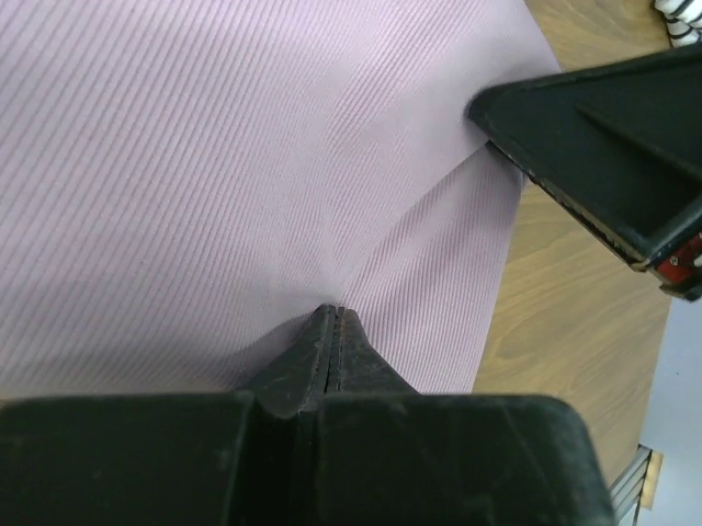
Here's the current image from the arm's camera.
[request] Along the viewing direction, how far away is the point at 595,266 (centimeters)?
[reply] 32.4 centimeters.
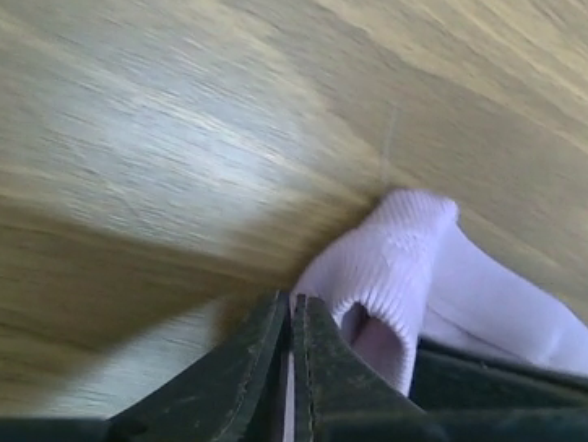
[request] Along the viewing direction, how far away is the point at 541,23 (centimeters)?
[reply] 19.2 centimeters.
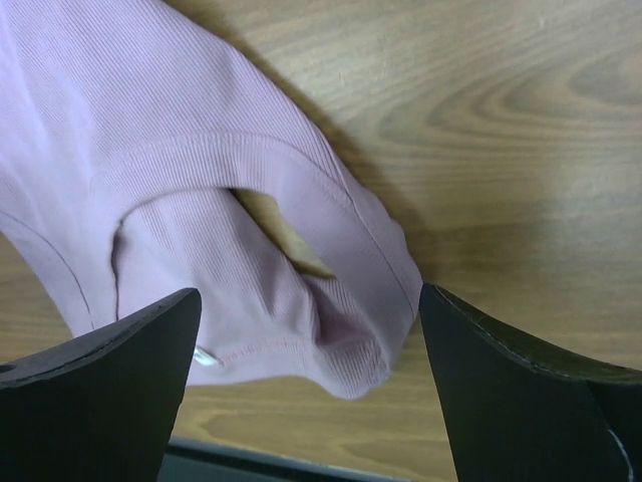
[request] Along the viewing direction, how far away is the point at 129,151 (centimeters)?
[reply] 18.5 centimeters.
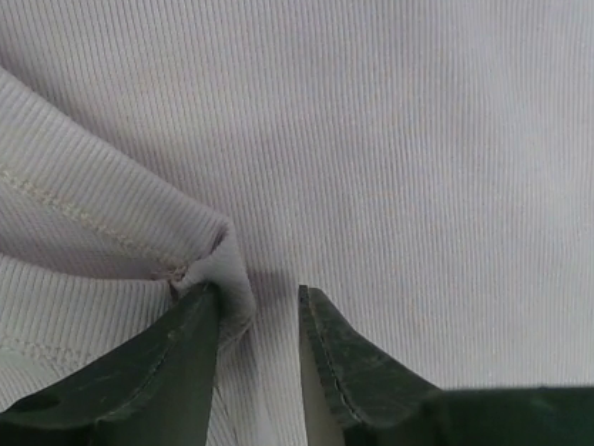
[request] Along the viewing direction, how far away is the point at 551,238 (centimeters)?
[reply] 17.6 centimeters.
